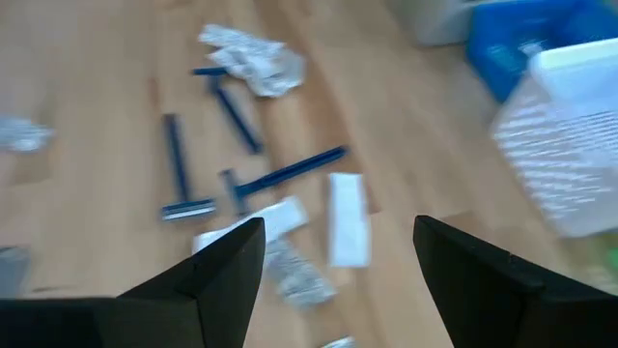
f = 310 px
Estimate the distance from the camera to the white sachet located at [347, 232]. Roughly 25.5 centimeters.
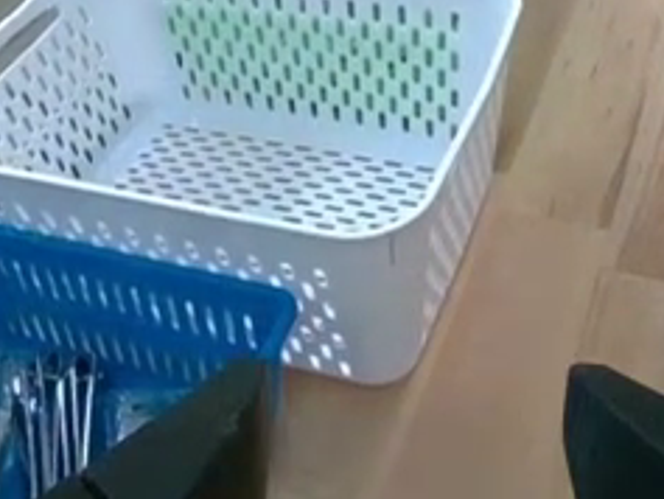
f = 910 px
Estimate the distance from the camera to pixel [261, 354]. Roughly 26.9 centimeters.
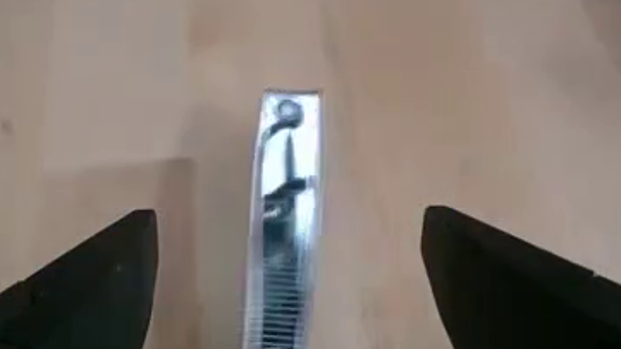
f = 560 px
Estimate the distance from the camera to pixel [434, 42]. Roughly 16.6 centimeters.
